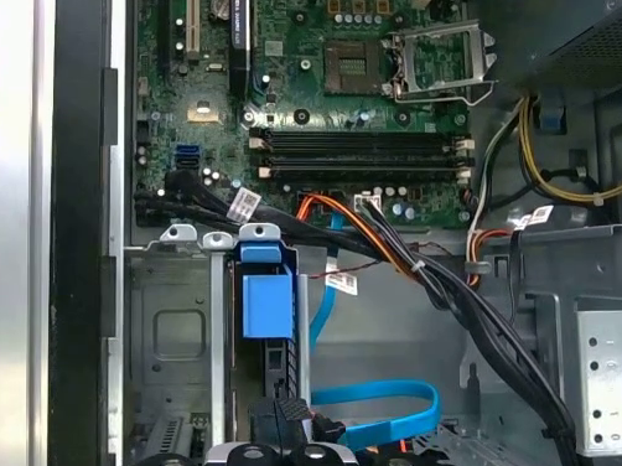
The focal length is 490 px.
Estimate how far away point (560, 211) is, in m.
0.35
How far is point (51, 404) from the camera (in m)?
0.18
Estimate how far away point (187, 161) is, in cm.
34.2
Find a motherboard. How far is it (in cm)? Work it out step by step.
Location: (273, 92)
Edges: (138, 78), (464, 78)
Size in the image = 464 - 138 = 326 px
True size ≈ 23.8 cm
Depth = focal length × true size / size in the image = 490 × 23.8 / 326 = 35.8 cm
